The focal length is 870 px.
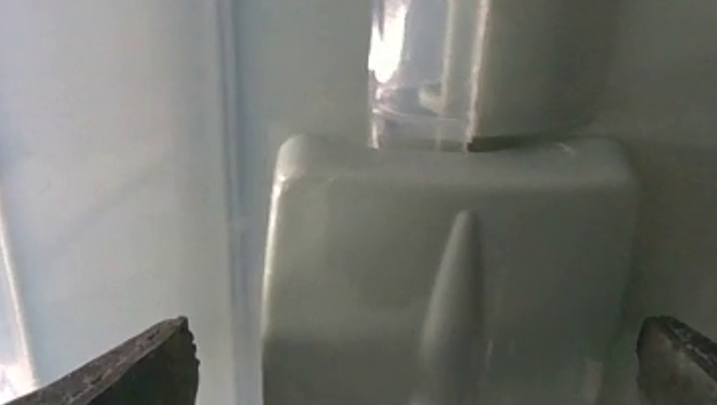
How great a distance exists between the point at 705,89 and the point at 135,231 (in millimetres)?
100

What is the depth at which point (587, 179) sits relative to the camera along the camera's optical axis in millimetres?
121

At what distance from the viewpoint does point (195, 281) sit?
0.163 meters

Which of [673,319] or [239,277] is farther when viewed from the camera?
[239,277]

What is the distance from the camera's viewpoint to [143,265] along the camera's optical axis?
163mm

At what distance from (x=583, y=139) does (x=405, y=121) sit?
27mm

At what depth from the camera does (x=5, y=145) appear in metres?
0.153

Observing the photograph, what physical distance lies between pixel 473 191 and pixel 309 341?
0.113 feet

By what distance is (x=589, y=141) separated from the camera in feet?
0.416

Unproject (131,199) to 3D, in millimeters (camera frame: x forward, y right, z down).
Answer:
(156, -39, 0)

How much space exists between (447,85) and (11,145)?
0.079 metres

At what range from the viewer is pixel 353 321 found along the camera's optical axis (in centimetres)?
12.9

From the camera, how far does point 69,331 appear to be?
0.172 meters

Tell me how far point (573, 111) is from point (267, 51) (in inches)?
1.89

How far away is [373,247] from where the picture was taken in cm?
12.4

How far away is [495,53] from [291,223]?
0.037m

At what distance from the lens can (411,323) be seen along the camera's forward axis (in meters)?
0.129

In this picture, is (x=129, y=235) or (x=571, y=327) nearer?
(x=571, y=327)

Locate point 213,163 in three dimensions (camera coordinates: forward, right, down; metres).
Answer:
(0.149, -0.024, -0.007)

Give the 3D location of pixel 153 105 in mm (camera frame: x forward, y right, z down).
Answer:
(146, -33, -16)
